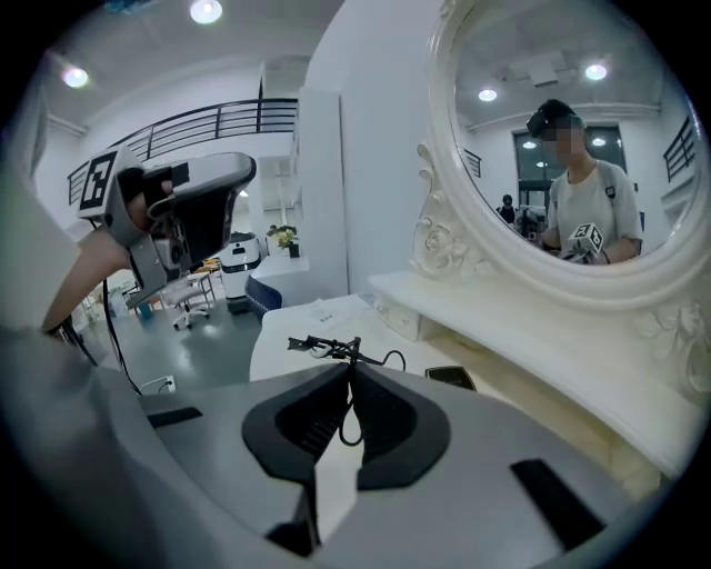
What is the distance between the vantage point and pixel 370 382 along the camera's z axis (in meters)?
0.083

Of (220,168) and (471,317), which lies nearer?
(220,168)

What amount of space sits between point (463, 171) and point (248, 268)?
91.87 inches

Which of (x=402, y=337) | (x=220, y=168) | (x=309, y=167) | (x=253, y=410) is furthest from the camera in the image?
(x=309, y=167)

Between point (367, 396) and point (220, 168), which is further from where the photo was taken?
point (220, 168)

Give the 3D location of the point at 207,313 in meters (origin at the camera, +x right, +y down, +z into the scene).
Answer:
(-2.085, 0.467, 1.870)

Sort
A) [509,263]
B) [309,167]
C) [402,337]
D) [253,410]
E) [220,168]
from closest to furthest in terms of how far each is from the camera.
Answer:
[253,410] < [220,168] < [509,263] < [402,337] < [309,167]

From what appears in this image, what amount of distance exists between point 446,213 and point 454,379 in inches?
12.25

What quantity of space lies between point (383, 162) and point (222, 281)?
7.774 feet

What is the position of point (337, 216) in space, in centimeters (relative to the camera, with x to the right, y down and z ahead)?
(-11.3, -37.6, 94.1)

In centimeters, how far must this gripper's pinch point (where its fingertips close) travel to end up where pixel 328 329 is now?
28.4

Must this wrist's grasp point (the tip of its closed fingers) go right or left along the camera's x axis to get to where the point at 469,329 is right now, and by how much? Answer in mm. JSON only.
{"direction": "right", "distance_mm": 162}

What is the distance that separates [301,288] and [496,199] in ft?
3.253

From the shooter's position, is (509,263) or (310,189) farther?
(310,189)

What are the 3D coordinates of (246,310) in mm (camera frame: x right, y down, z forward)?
(-1490, 406, 2014)

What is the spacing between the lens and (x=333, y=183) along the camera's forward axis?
87.5 centimetres

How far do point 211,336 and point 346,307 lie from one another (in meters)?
1.930

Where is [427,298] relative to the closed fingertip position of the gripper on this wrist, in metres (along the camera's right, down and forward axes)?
(0.140, -0.019, 0.195)

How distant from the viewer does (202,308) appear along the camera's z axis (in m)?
2.030

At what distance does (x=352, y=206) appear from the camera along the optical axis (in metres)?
0.847

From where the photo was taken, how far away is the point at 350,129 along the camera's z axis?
2.285 feet

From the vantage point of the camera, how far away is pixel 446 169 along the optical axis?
0.286 meters

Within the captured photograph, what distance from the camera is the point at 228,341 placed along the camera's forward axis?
1.417 m

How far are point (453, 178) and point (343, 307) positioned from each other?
16.42 inches

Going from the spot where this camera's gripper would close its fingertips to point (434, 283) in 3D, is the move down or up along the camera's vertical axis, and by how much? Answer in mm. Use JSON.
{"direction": "up", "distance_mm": 45}

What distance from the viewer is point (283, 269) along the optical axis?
104.3 centimetres

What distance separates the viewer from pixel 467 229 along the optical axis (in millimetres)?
275
